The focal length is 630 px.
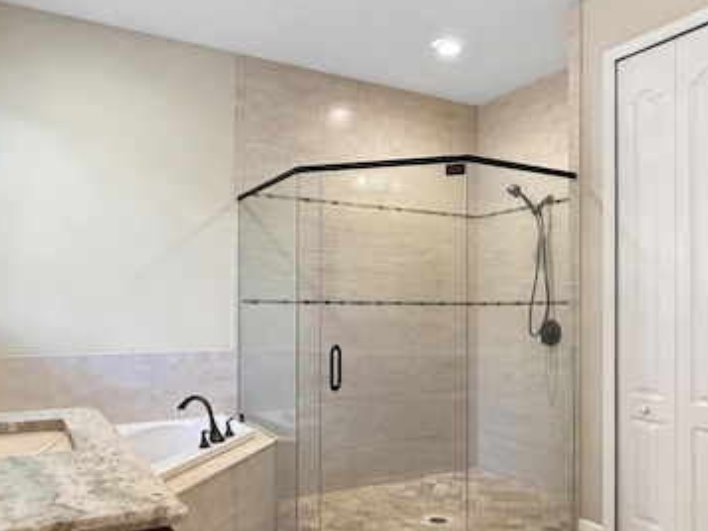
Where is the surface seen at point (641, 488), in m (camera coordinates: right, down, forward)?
(1.24, 0.97, 2.68)

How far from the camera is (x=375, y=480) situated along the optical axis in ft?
12.0

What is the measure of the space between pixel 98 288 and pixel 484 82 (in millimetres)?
2784

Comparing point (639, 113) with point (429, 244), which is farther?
point (429, 244)

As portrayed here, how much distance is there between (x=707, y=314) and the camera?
8.15 feet

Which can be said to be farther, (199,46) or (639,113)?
(199,46)

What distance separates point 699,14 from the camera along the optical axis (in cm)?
254

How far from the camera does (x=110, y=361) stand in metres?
3.36

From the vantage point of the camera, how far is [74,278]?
10.9 feet

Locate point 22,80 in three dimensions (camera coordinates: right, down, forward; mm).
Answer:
(-1688, -939, 3280)

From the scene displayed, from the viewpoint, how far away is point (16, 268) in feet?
10.5

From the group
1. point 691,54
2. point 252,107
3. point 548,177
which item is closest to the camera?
point 691,54

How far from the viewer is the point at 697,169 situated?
2548 mm

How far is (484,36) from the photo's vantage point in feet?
11.8

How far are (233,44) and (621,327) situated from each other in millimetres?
2607

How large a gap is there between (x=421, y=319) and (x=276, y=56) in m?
1.82

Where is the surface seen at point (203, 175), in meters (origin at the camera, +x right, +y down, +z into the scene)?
(-0.87, -0.52, 3.69)

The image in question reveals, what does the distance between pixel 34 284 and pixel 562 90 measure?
10.8 ft

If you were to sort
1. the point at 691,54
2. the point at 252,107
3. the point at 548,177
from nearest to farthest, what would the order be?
the point at 691,54, the point at 548,177, the point at 252,107

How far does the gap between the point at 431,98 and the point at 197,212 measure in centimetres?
195

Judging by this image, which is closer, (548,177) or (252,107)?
(548,177)

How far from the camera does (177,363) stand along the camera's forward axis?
11.6ft

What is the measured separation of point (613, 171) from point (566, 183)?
292 millimetres
